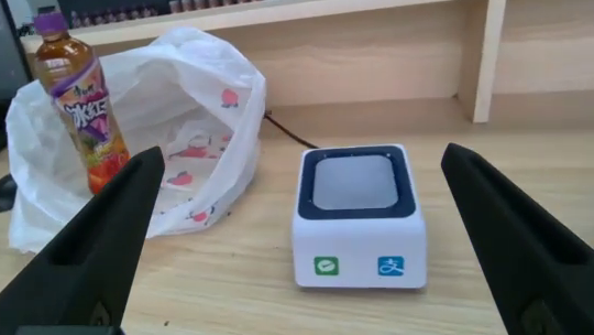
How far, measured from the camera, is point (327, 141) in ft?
1.690

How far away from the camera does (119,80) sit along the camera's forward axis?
0.493 metres

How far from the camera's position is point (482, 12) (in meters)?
0.455

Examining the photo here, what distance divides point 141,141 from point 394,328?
18.45 inches

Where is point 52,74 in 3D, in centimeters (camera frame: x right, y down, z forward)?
(-25.7, -9.7, 36.2)

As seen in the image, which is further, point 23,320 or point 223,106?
point 223,106

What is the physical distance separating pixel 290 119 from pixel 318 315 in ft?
1.236

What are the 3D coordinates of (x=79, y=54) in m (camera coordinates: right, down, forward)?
(-0.233, -0.121, 0.373)

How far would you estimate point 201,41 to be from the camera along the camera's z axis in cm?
44.4

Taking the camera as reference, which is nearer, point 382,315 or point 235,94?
point 382,315

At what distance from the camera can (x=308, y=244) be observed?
263 mm

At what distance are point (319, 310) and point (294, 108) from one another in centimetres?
42.1

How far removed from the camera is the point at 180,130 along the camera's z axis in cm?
58.5

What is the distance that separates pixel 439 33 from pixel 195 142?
40.5cm

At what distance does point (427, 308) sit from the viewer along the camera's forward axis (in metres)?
0.270

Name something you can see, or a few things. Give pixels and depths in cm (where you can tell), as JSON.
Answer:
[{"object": "bottle", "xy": [83, 100], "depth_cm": 38.1}, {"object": "scanner", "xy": [360, 217], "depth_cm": 26.4}, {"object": "bag", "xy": [204, 117]}]

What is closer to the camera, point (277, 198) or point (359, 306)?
point (359, 306)

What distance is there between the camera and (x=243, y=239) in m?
0.356
